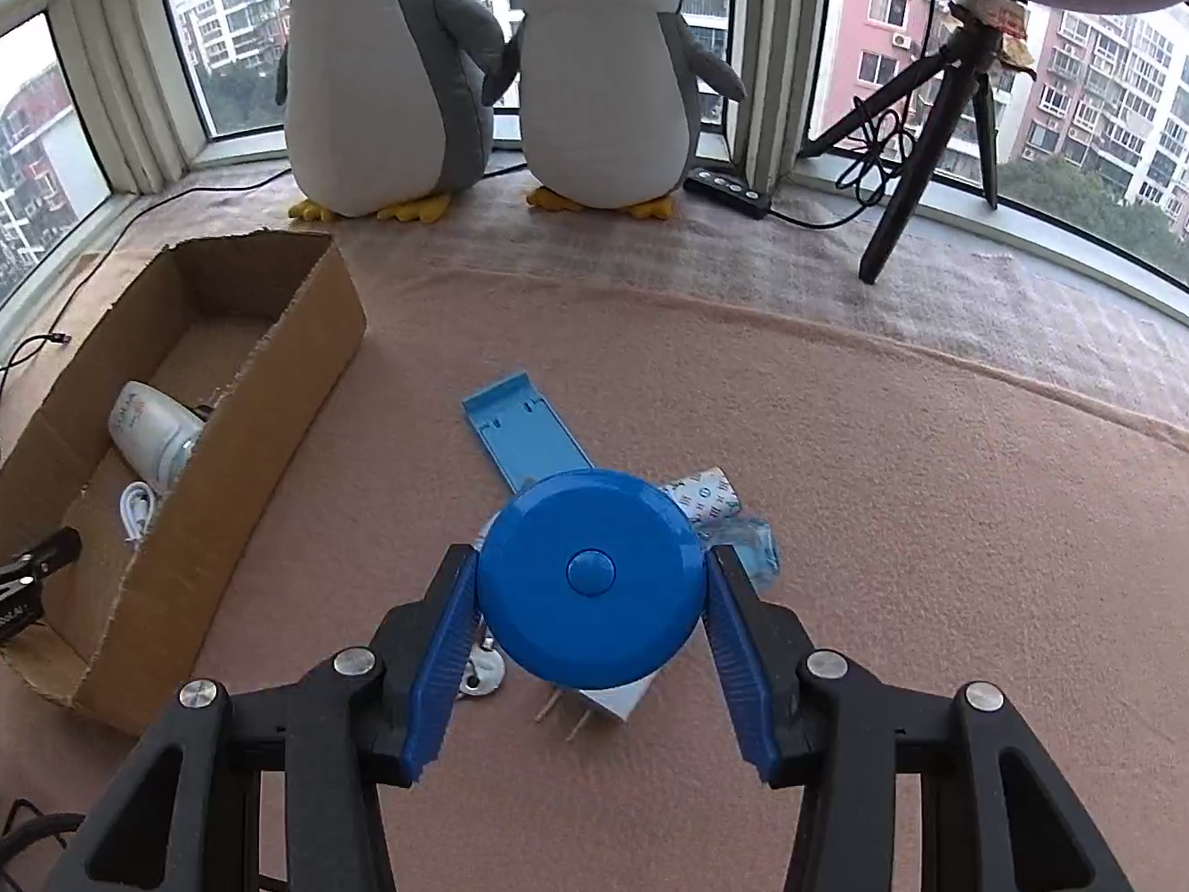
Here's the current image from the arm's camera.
Taking x to grow rightward, would the offset dx = x_centre - x_object for the tripod located at (969, 52) be negative or positive? Return JSON. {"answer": "negative"}
If you slide a sheet of paper up over the printed photo from its bottom edge, which of the power strip located at (727, 190) or the tripod located at (969, 52) gets hidden first? Return JSON. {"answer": "the power strip"}
Suppose something hits the power strip located at (727, 190) on the side next to the tripod located at (969, 52). Does the power strip located at (727, 190) move right or left in the image? Return JSON. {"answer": "left"}
If the two objects were slid sideways until they lined up along the camera's line of sight, which would block the other from view, the round blue tape measure located at (588, 567) or the tripod located at (969, 52)? Return JSON. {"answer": "the round blue tape measure"}
